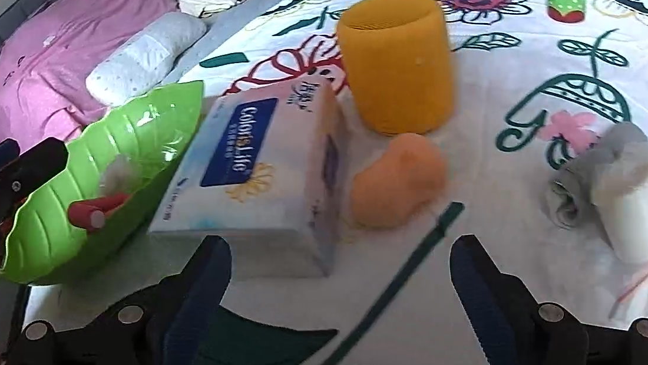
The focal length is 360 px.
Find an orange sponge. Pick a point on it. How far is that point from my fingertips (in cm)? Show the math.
Where the fingertips would meet: at (346, 243), depth ≈ 12.9 cm
Orange sponge: at (387, 191), depth ≈ 17.8 cm
Ahead = object depth - fingertip depth = 17.8 - 12.9 = 4.9 cm
Right of the fingertips ≈ 2.1 cm
Down from the fingertips ≈ -1.2 cm
Distance = √(ahead² + right² + down²) = √(4.9² + 2.1² + (-1.2)²) = 5.5 cm
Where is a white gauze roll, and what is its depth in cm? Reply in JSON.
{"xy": [633, 200], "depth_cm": 11.3}
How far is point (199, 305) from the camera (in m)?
0.080
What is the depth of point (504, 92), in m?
0.251
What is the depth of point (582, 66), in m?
0.251
